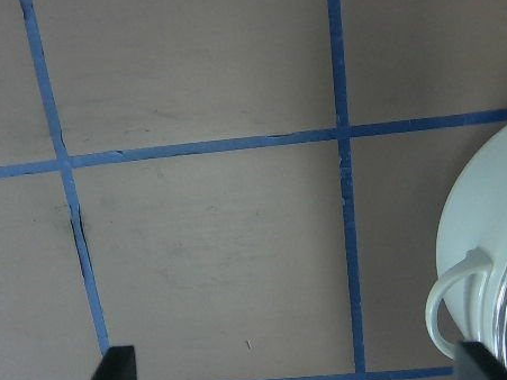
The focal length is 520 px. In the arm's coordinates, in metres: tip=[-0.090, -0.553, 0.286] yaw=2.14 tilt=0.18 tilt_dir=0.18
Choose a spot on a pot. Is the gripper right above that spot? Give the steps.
Pot: pixel (495, 224)
Spot straight below the gripper: (288, 148)
Gap right in the image ≈ 0.131 m
Gap up in the image ≈ -0.024 m
Image right, in the arm's axes = (cos(yaw), sin(yaw)) = (cos(2.14), sin(2.14)) = (-0.539, 0.842)
Image up, in the arm's axes = (-sin(yaw), cos(yaw)) = (-0.842, -0.539)
Move = gap right × image right + gap up × image up = 0.131 × (-0.539, 0.842) + (-0.024) × (-0.842, -0.539) = (-0.050, 0.123) m
Target = tip + move = (-0.090, -0.553) + (-0.050, 0.123) = (-0.140, -0.430) m
Distance to move = √((-0.050)² + 0.123²) = 0.133 m
Lined up (within 0.02 m)? 0.133 ≥ 0.02, so no
